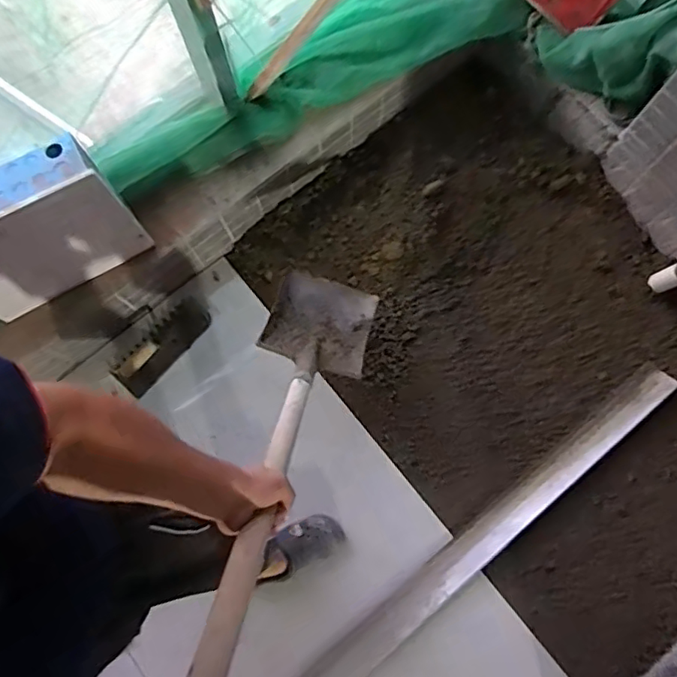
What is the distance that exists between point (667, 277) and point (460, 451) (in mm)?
672

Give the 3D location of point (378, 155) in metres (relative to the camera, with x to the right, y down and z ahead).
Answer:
(0.107, -0.488, 1.520)

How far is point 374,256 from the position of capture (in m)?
1.462

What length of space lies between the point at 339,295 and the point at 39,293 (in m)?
0.652

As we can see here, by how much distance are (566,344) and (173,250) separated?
99.3cm

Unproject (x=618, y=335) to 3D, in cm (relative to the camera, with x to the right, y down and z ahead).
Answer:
(70.7, -0.7, 143.6)

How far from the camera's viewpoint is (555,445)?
138.5 cm

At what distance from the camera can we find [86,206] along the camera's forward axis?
1069mm

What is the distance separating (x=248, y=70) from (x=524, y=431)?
1083mm

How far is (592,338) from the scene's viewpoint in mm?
1443

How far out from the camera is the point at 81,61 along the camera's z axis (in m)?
1.010

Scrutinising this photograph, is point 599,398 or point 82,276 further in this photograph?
point 599,398

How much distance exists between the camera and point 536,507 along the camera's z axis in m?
1.328

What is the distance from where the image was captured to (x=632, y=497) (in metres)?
1.371

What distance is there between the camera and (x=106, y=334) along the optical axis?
4.744 feet

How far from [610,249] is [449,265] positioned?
424 mm

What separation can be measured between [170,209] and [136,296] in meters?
0.220

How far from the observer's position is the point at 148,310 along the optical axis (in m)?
1.474

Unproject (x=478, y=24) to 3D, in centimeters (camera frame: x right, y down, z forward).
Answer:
(33.9, -76.1, 137.9)

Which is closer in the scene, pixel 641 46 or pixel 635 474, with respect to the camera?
pixel 641 46
